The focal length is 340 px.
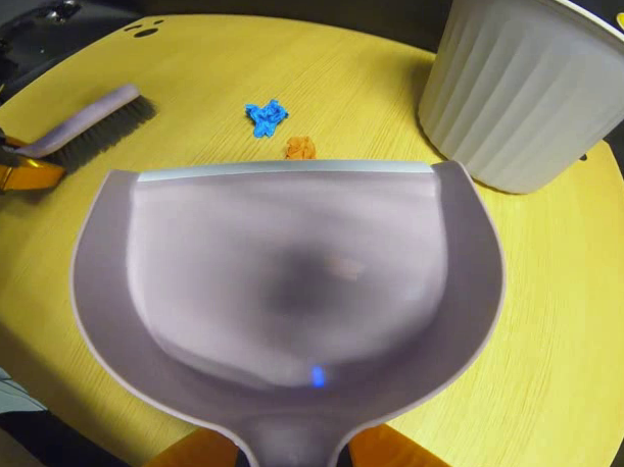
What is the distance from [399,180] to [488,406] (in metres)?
0.198

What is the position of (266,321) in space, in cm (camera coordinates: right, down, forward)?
(-2.4, 5.2, 16.3)

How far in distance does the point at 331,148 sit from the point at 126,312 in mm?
242

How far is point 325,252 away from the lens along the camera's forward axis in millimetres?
179

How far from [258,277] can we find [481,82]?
24.9cm

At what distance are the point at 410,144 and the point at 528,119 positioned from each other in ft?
0.439

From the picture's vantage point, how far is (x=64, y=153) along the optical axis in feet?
0.907

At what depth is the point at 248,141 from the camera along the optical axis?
12.28 inches

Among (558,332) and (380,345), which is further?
(558,332)

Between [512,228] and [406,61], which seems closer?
[512,228]

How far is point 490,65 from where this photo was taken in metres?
0.201

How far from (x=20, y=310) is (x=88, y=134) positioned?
226mm

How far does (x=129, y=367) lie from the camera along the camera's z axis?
113 millimetres

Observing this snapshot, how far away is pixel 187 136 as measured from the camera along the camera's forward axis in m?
0.315

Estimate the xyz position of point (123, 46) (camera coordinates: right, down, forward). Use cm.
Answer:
(-36.4, -44.5, 47.1)

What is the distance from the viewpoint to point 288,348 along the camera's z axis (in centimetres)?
15.7

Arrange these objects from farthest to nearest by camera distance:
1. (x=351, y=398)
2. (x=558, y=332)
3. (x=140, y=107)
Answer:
1. (x=140, y=107)
2. (x=558, y=332)
3. (x=351, y=398)

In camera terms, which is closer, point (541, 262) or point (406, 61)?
point (541, 262)

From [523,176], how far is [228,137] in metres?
0.298

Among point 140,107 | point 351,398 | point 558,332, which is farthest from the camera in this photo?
point 140,107

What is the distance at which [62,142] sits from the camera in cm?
25.3

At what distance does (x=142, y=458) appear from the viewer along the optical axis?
15.4 cm

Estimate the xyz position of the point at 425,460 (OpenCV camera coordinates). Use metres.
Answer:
(0.040, 0.085, 0.080)
